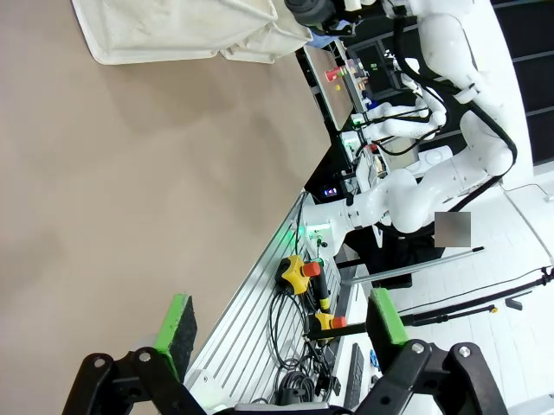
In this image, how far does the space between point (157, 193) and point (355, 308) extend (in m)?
1.089

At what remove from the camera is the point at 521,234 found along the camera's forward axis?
8.660 ft

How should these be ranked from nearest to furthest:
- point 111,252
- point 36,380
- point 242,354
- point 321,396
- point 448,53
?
point 36,380 → point 111,252 → point 448,53 → point 242,354 → point 321,396

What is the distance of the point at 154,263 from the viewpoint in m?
0.294

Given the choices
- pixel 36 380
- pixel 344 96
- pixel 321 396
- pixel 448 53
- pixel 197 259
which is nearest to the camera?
pixel 36 380

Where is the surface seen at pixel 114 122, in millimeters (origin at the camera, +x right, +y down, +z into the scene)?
(-167, -93, 286)

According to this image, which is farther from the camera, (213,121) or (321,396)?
(321,396)

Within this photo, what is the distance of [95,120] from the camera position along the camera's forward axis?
26.3cm

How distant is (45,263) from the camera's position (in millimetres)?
191

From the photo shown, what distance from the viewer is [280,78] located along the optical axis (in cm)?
79.3

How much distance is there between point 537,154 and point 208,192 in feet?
15.566

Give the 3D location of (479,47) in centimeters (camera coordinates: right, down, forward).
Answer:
(267.8, -217.8, 312.9)

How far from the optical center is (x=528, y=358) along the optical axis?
1.474 meters

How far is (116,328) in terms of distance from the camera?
0.234 metres

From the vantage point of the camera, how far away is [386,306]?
129 mm

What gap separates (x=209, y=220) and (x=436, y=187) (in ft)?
2.161

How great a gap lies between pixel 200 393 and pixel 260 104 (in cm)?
56.4

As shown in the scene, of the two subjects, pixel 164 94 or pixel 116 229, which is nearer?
pixel 116 229

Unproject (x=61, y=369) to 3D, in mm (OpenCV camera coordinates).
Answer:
(-162, 119, 175)

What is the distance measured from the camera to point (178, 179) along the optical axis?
1.171ft

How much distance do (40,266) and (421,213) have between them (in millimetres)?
869

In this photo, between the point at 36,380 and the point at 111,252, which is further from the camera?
the point at 111,252

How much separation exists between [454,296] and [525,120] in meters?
2.766
